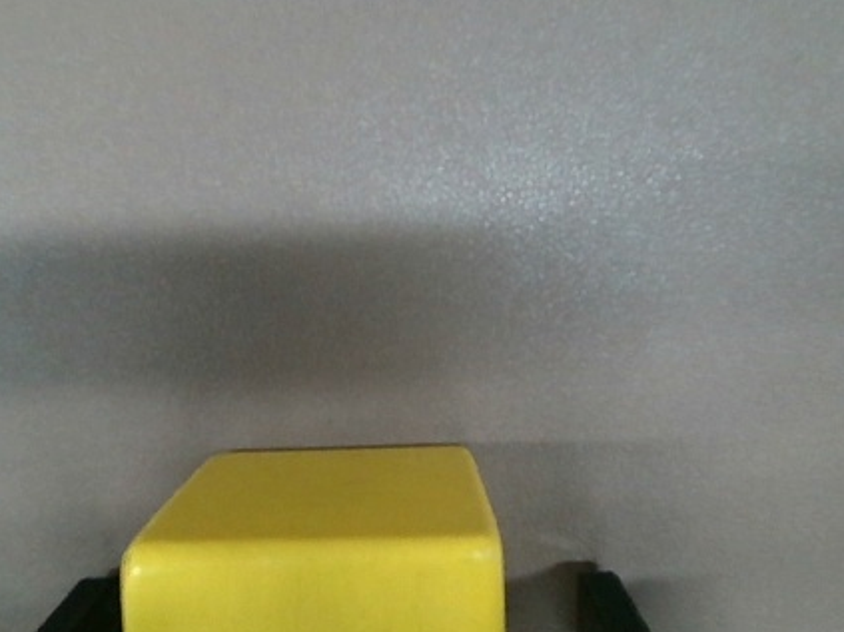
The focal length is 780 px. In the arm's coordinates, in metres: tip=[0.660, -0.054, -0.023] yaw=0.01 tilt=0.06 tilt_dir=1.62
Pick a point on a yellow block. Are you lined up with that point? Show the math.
Yellow block: at (314, 613)
Going straight down, the gripper lands at: (351, 588)
Offset right in the picture: about -0.001 m
Offset up in the picture: about 0.023 m (measured parallel to the ground, though from here the point appears below the landing spot)
Picture right, in the arm's axes = (cos(yaw), sin(yaw)) = (cos(0.01), sin(0.01)) = (1.000, 0.010)
Picture up, in the arm's axes = (-sin(yaw), cos(yaw)) = (-0.010, 1.000)
Move = offset right * picture right + offset up * picture up = -0.001 * (1.000, 0.010) + 0.023 * (-0.010, 1.000) = (-0.001, 0.023) m
New position = tip + move = (0.660, -0.054) + (-0.001, 0.023) = (0.659, -0.031) m
Length of the move = sqrt((-0.001)^2 + 0.023^2) = 0.023 m
Lined up (within 0.02 m)? 0.023 >= 0.02, so no
